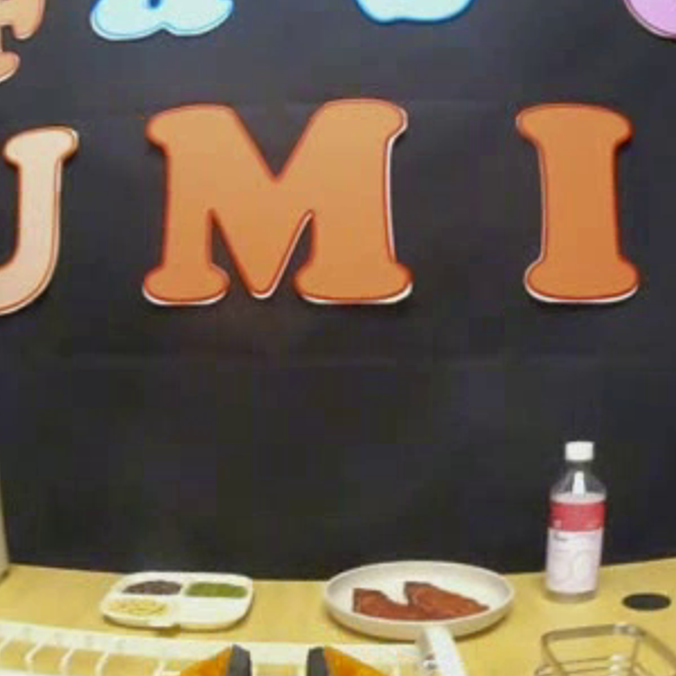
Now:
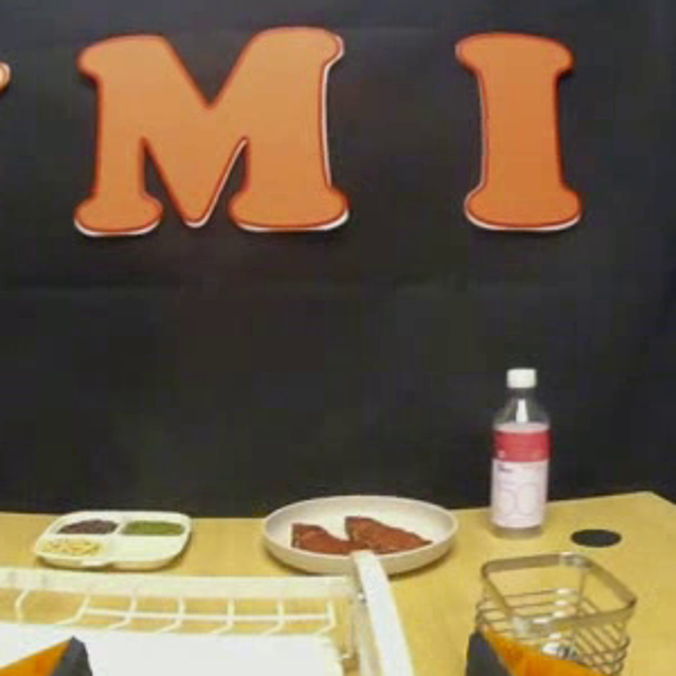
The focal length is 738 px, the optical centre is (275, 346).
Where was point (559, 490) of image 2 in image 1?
[612, 555]
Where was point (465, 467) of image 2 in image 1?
[521, 535]
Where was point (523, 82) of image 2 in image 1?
[583, 153]
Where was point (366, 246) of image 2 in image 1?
[428, 319]
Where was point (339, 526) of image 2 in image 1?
[398, 590]
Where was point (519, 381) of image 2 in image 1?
[577, 454]
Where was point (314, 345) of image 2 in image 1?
[377, 414]
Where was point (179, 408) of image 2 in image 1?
[243, 473]
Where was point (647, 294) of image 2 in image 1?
out of view
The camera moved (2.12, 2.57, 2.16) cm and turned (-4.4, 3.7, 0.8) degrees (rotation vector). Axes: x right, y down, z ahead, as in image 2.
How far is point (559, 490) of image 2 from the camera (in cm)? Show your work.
Match in image 1: (612, 555)
Lens distortion: too large to triangulate
Depth ≈ 87.3 cm
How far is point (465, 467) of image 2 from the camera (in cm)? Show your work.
Match in image 1: (521, 535)
Lens distortion: too large to triangulate
Depth ≈ 88.3 cm
